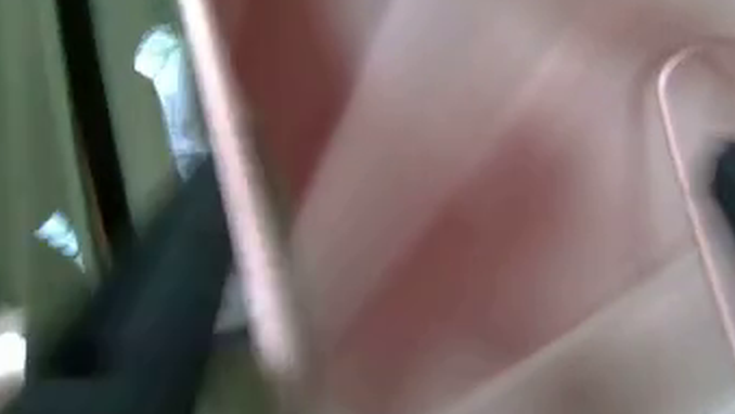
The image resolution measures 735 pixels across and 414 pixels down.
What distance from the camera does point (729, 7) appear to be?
33.0 cm

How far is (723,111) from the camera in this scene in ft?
1.263

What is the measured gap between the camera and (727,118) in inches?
15.25

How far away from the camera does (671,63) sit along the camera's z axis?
365 millimetres
